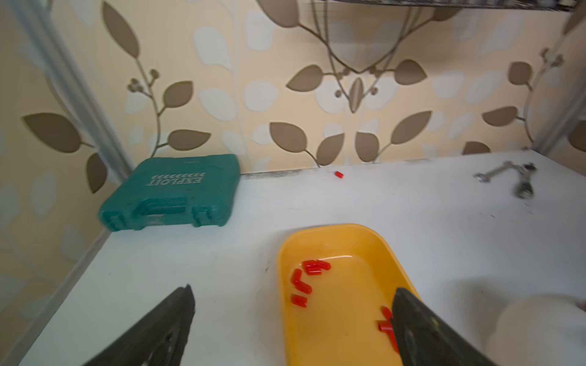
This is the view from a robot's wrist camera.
Which object, point (363, 333) or point (330, 176), has more distance to the camera?
=> Point (330, 176)
Could you check if point (94, 163) is closer to the camera than 0.88m?
=> Yes
i need the depth for point (186, 181)
=> 0.441m
what is distance of point (489, 254) to the camera
=> 0.351m
Distance of point (286, 108) from the lens?
=> 0.492m
